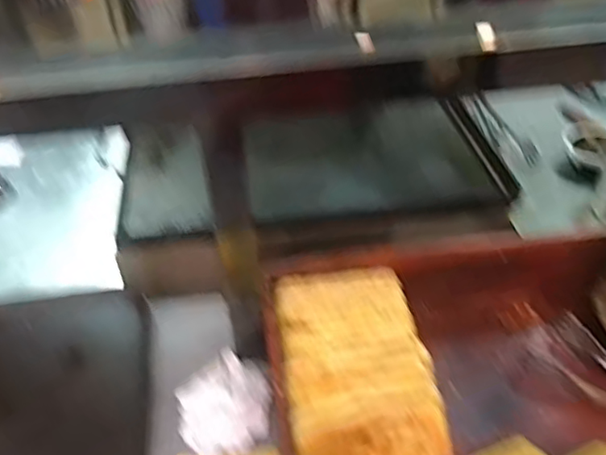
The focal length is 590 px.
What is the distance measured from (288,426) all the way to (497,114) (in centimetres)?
74.2

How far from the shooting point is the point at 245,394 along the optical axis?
0.719m

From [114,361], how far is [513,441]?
50.6 cm

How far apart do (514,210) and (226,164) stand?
553 millimetres

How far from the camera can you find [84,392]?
75.0 centimetres

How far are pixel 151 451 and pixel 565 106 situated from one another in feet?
3.237

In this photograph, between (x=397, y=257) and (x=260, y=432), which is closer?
(x=260, y=432)

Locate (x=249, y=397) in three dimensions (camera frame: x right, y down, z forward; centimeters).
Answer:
(-6.8, 21.1, 72.0)

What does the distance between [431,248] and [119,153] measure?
530 millimetres

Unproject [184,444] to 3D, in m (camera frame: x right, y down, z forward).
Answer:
(-0.146, 0.268, 0.708)

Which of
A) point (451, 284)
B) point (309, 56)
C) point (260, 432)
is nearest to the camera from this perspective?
point (309, 56)

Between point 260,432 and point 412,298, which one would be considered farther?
point 412,298

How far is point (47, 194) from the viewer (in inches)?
45.61

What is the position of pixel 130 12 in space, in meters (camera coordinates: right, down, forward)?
(-0.764, -0.934, 2.605)

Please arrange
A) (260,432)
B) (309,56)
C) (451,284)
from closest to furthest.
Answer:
1. (309,56)
2. (260,432)
3. (451,284)

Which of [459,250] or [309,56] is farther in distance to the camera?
[459,250]

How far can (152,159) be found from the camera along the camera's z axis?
1032 mm

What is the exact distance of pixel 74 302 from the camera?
2.902ft

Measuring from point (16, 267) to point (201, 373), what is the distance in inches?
17.67

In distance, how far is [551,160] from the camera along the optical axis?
107.3 cm

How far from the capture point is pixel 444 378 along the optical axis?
0.775m

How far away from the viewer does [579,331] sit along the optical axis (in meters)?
0.783

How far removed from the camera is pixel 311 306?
757 mm
